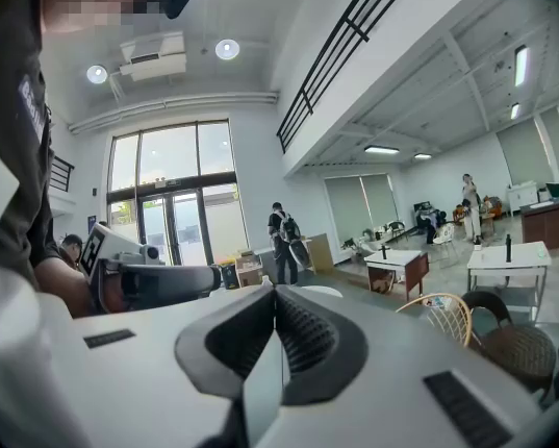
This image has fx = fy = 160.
Work out how far the spot at pixel (x=148, y=135) is from the camera's viewpoint.
[A] 488cm [B] 317cm [C] 753cm
B

Say the depth of the spot at pixel (x=322, y=78).
[A] 38cm [B] 186cm [C] 110cm [D] 65cm
B

Which is further off, the spot at pixel (x=357, y=118) or the spot at pixel (x=269, y=163)?
[A] the spot at pixel (x=269, y=163) [B] the spot at pixel (x=357, y=118)
A

Could you tell me how far apart the spot at pixel (x=370, y=249) and the spot at pixel (x=148, y=135) really are?
[A] 364cm [B] 666cm [C] 1218cm [D] 199cm
B

